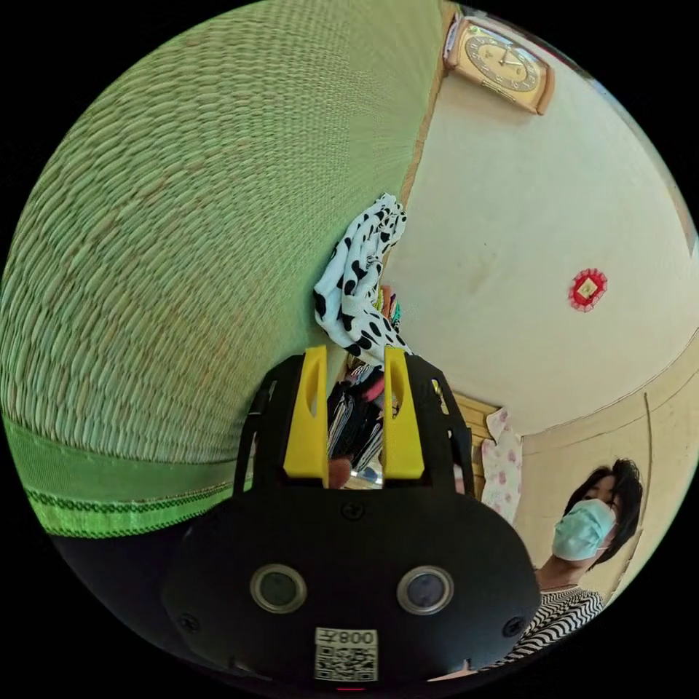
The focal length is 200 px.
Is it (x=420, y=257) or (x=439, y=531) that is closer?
(x=439, y=531)

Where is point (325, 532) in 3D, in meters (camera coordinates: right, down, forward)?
(-0.007, 0.046, 0.042)

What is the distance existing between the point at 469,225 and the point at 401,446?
91.5 cm

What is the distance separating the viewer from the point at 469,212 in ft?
1.963

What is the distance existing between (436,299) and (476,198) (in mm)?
560

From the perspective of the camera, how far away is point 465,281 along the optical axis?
0.867m

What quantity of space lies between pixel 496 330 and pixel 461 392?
0.830 metres

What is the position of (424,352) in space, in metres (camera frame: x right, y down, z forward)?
(0.511, -0.031, 1.421)

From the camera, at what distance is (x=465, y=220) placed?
63.5 centimetres

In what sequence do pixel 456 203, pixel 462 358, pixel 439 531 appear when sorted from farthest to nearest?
pixel 462 358 → pixel 456 203 → pixel 439 531

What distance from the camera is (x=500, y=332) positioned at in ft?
3.345

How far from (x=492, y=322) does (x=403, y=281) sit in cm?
56.5

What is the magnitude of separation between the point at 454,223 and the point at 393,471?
3.019ft

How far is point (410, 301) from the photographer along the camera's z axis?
3.617 ft

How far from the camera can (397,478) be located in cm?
6.1

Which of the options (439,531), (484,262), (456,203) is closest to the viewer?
(439,531)

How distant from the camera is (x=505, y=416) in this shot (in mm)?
1616

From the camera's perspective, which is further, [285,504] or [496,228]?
[496,228]

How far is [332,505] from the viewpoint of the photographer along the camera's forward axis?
48mm

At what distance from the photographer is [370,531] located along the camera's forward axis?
42 mm

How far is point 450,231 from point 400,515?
3.099 ft

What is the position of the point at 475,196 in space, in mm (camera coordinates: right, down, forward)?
(451, -587, 539)

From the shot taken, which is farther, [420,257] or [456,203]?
[420,257]
